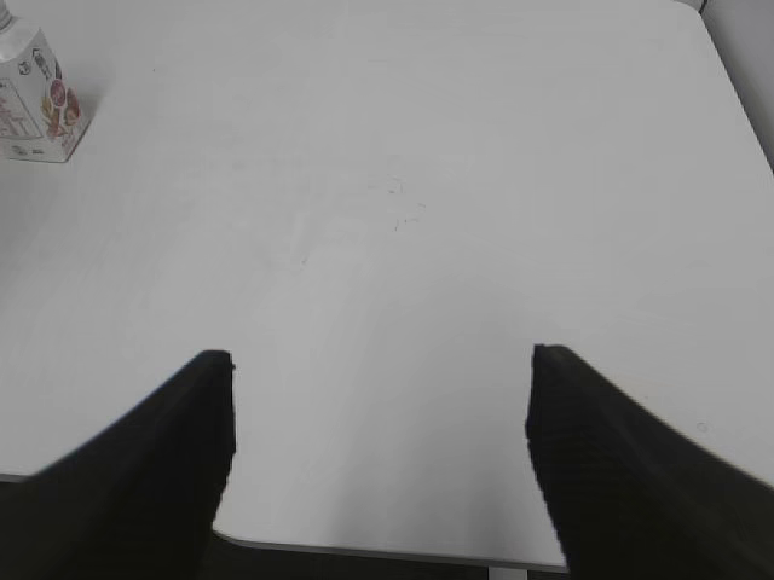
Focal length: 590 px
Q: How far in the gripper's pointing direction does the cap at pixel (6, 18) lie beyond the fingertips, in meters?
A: 0.34 meters
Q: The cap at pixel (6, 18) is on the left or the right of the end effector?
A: Left
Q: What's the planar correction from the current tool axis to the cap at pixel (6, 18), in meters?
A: Left: 0.24 meters, up: 0.06 meters
